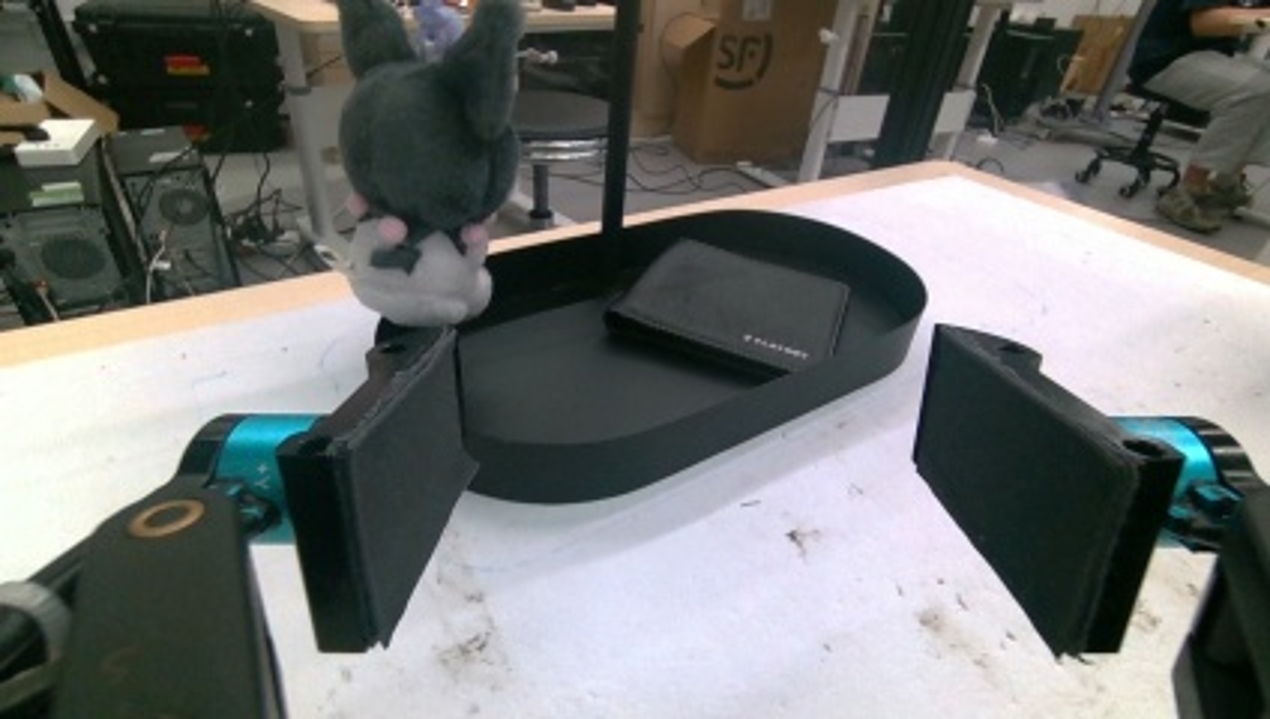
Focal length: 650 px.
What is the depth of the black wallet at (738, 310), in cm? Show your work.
Real size ≈ 10.8 cm
Edge pixels: (636, 282), (835, 338)
Size in pixels = sqrt((835 - 636)^2 + (338 - 282)^2) = 207 px
Depth = focal length * real size / size in pixels = 650 * 10.8 / 207 = 33.9 cm
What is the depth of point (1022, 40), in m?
3.443
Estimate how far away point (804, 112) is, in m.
2.659
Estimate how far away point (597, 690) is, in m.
0.188
